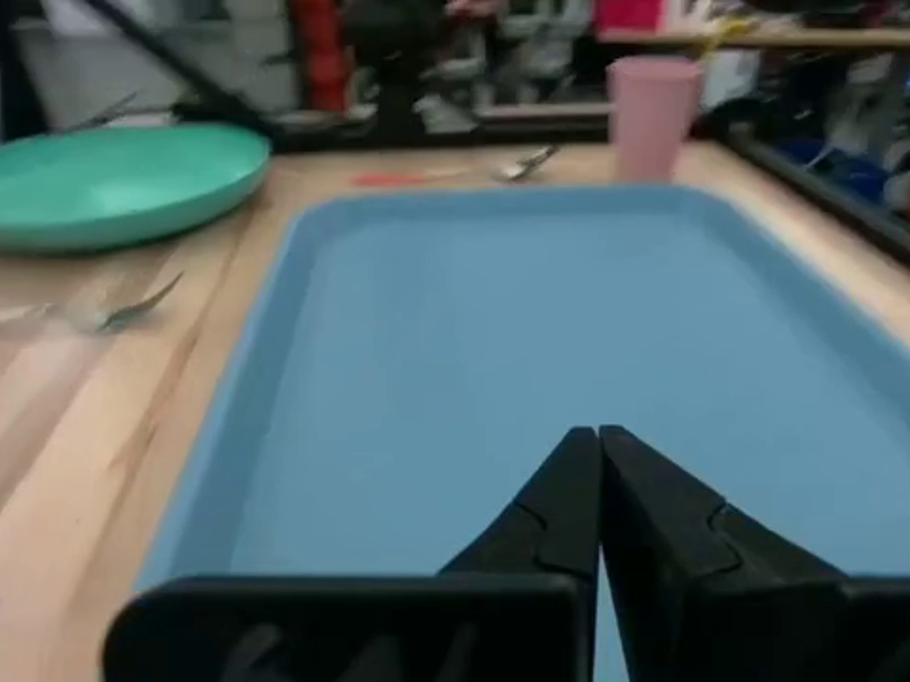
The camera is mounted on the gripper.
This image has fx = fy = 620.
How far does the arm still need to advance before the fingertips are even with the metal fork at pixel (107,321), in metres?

That'd be 0.260 metres.

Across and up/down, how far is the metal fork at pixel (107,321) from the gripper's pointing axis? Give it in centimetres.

It's 27.5 centimetres left and 6.2 centimetres down in the gripper's frame.

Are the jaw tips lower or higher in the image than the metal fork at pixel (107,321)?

In the image, the jaw tips appear lower than the metal fork at pixel (107,321).

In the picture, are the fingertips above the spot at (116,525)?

Yes.

